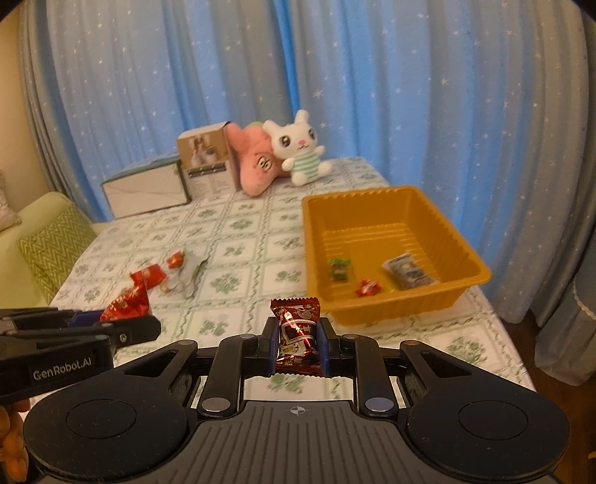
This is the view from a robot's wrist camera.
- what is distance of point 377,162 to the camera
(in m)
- approx. 0.877 m
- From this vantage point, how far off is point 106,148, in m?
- approx. 1.044 m
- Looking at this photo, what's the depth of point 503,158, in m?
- approx. 0.738 m
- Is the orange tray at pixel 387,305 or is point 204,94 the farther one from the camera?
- point 204,94
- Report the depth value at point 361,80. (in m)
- approx. 0.713 m
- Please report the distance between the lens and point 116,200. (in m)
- approx. 0.682 m
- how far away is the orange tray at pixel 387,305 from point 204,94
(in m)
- approx. 0.916 m
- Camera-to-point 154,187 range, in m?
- approx. 0.674 m
